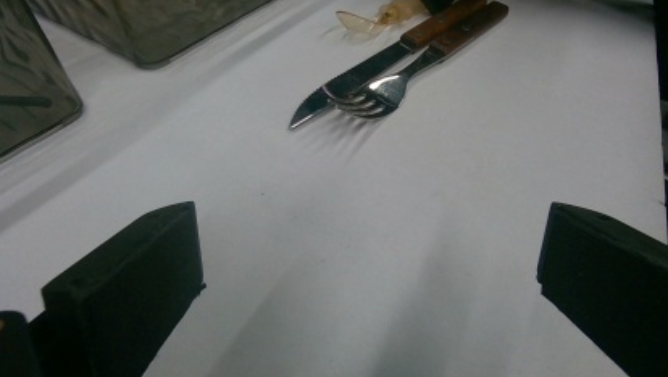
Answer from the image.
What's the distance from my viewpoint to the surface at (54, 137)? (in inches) 6.3 in
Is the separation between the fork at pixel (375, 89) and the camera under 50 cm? Yes
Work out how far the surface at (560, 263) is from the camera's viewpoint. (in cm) 8.0 cm
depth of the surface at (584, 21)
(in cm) 28.4 cm
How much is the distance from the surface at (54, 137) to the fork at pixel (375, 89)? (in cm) 15.9 cm
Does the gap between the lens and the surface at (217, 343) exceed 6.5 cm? Yes
